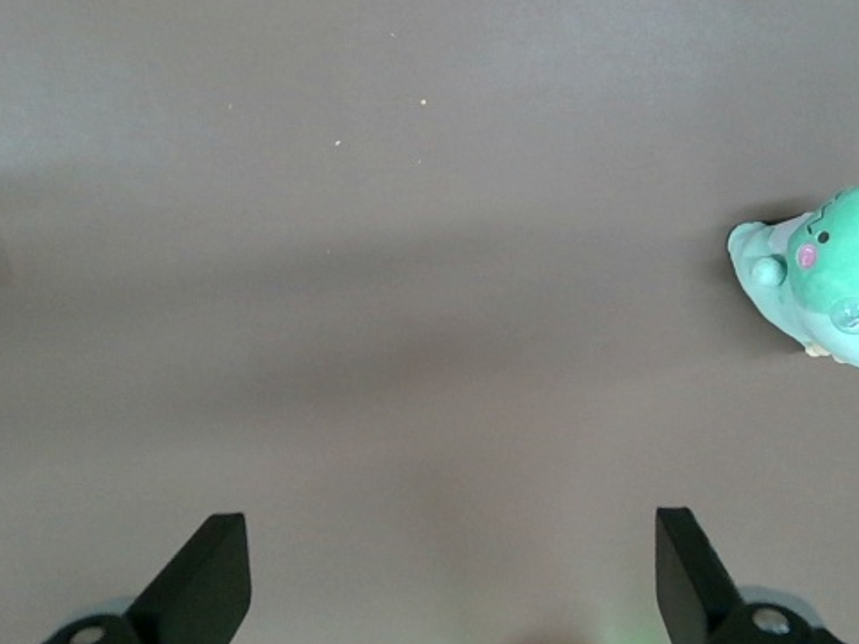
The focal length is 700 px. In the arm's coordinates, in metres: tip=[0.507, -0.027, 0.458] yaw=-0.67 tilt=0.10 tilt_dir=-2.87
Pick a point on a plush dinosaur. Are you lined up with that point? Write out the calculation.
Plush dinosaur: at (858, 276)
Spot straight below the gripper: (512, 235)
Error right in the picture ≈ 0.228 m
Error up in the picture ≈ -0.002 m
Picture right, in the arm's axes = (cos(yaw), sin(yaw)) = (cos(-0.67), sin(-0.67)) = (0.784, -0.621)
Picture up, in the arm's axes = (-sin(yaw), cos(yaw)) = (0.621, 0.784)
Move = error right · picture right + error up · picture up = 0.228 · (0.784, -0.621) + (-0.002) · (0.621, 0.784) = (0.178, -0.143) m
Target = tip + move = (0.507, -0.027) + (0.178, -0.143) = (0.685, -0.170) m
Length of the move = √(0.178² + (-0.143)²) = 0.228 m
Lined up (within 0.02 m)? 0.228 ≥ 0.02, so no
